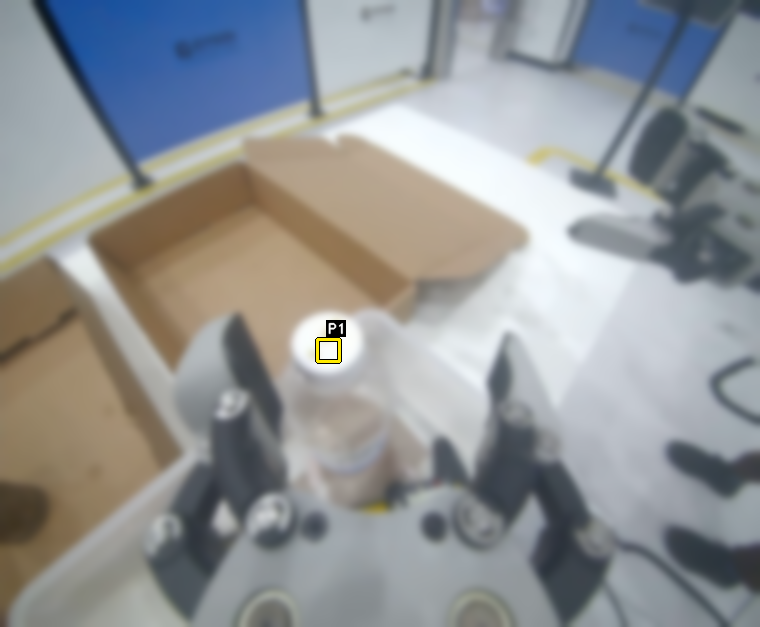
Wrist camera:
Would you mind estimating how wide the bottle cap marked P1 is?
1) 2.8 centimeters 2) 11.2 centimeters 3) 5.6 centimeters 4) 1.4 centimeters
1) 2.8 centimeters
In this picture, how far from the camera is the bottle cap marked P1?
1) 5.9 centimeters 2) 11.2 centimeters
2) 11.2 centimeters
